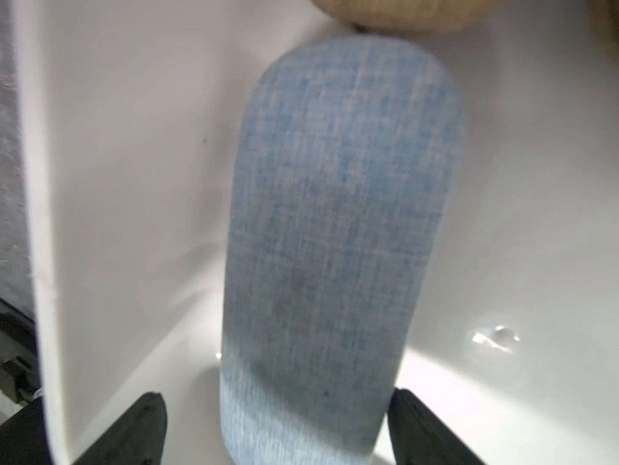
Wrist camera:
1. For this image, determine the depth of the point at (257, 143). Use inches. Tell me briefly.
Depth: 3 inches.
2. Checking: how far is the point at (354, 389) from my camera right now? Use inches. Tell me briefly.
It's 3 inches away.
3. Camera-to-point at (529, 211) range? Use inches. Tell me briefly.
Depth: 4 inches.
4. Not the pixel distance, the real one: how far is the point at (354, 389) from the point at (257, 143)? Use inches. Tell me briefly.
Approximately 3 inches.
